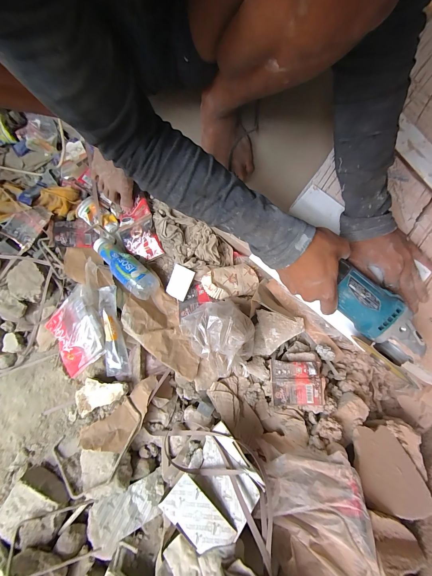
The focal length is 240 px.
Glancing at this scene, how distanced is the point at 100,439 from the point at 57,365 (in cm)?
20.0

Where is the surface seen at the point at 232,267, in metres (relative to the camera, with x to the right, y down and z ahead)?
(0.039, -0.047, 0.560)

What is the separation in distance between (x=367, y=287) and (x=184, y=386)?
396 mm

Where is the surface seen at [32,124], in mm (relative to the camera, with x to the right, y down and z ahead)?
(-486, -436, 643)

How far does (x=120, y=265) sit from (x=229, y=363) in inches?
12.34

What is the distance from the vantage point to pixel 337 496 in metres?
0.39

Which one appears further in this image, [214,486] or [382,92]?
[214,486]

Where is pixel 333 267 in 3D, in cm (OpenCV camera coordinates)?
(15.2, -2.7, 31.4)

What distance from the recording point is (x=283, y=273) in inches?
13.82

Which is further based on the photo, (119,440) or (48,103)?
(119,440)

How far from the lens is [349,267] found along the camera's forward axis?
34.6 cm

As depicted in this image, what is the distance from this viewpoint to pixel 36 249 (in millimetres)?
613

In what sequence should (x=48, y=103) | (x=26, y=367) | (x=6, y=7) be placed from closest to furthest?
(x=6, y=7), (x=48, y=103), (x=26, y=367)

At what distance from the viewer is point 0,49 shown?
192 millimetres

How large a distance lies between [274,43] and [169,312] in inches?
18.58

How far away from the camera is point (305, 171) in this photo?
0.53 metres

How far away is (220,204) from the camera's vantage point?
12.00 inches

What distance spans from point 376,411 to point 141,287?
0.59 metres

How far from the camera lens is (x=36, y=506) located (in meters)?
0.41

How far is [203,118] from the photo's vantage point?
49.2 centimetres

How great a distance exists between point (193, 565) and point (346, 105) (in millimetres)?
689

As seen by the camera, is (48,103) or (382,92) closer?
(48,103)

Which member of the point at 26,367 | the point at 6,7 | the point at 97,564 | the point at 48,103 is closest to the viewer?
the point at 6,7
